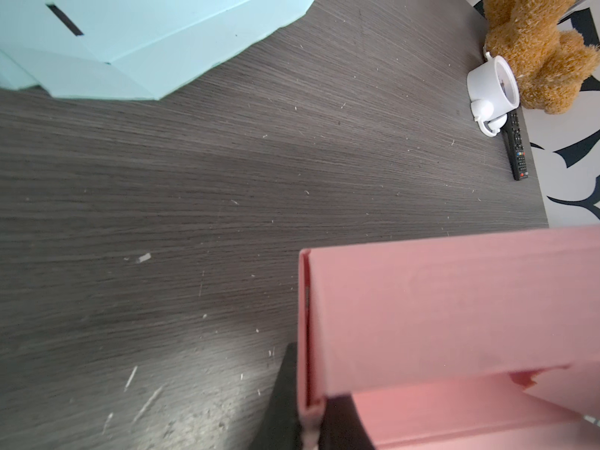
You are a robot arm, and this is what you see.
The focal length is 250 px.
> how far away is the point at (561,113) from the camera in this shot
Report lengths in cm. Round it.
49cm
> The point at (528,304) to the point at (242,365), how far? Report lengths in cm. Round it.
15cm
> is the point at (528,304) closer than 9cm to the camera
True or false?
True
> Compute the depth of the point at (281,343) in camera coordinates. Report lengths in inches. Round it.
7in
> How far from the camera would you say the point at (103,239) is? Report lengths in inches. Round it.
5in
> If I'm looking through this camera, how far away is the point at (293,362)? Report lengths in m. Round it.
0.08m
